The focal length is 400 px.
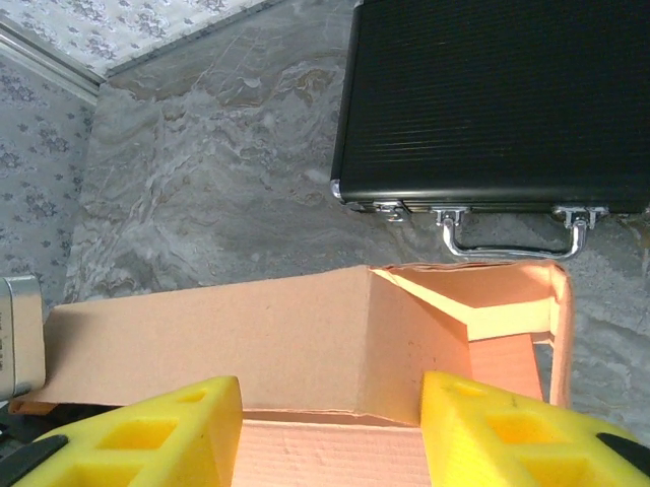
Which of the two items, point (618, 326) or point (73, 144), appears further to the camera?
point (73, 144)

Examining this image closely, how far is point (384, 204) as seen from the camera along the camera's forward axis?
33.9cm

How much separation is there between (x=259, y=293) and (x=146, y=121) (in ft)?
1.920

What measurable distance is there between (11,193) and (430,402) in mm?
721

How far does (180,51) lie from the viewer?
60.6cm

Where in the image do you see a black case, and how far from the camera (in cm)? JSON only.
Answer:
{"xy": [498, 101], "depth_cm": 29.9}

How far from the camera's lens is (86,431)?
2.61 inches

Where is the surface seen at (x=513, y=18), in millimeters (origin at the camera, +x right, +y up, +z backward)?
(146, 177, -307)

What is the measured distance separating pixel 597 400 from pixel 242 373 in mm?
293

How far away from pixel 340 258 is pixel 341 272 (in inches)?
11.65

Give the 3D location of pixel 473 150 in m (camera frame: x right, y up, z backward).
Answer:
(0.112, 0.071, -0.300)

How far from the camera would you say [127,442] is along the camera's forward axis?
2.81 inches

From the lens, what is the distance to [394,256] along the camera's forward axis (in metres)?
0.377

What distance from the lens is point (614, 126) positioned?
0.260 meters

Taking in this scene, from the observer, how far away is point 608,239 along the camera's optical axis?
302 mm

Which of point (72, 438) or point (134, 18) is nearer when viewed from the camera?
point (72, 438)

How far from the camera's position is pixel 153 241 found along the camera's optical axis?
533 mm

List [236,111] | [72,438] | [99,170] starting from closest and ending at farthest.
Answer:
[72,438], [236,111], [99,170]
